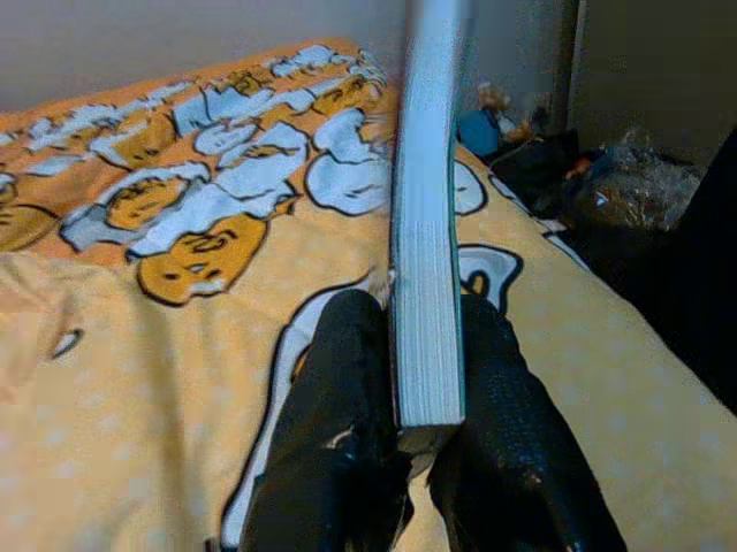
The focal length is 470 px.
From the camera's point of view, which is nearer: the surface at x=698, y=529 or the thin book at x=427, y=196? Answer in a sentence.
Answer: Between the surface at x=698, y=529 and the thin book at x=427, y=196, the one more in the foreground is the thin book at x=427, y=196.
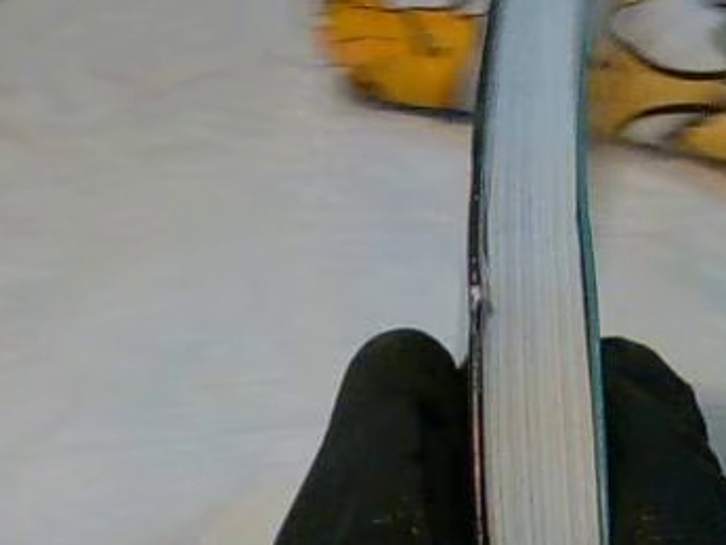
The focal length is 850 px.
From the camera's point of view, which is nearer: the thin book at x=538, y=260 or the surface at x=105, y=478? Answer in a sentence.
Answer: Between the thin book at x=538, y=260 and the surface at x=105, y=478, the one more in the foreground is the thin book at x=538, y=260.
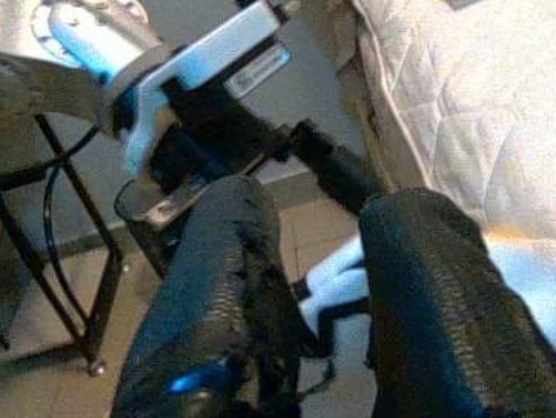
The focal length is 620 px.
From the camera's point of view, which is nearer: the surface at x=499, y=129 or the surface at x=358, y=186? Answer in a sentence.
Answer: Between the surface at x=499, y=129 and the surface at x=358, y=186, the one more in the foreground is the surface at x=358, y=186.
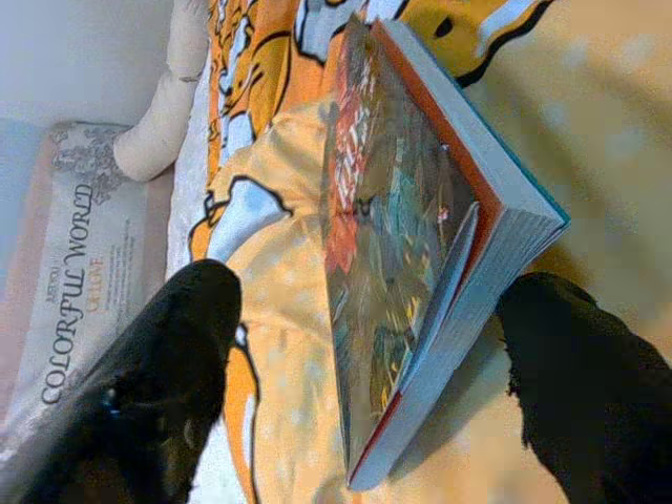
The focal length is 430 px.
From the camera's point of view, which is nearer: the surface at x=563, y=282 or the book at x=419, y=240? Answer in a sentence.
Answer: Between the surface at x=563, y=282 and the book at x=419, y=240, the one more in the foreground is the surface at x=563, y=282.
